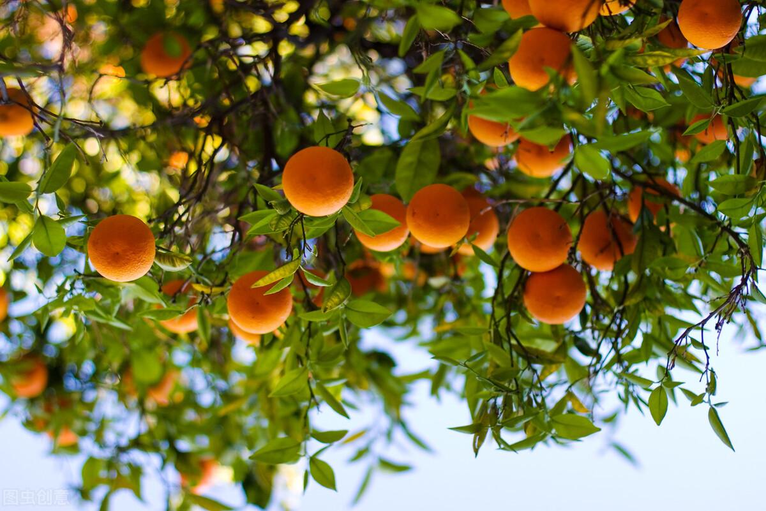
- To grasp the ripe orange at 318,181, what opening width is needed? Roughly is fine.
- 7 centimetres
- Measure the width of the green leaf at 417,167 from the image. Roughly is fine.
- 5 centimetres
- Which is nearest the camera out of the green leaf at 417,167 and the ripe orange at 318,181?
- the ripe orange
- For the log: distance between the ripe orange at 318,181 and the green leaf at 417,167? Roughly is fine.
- 20 centimetres
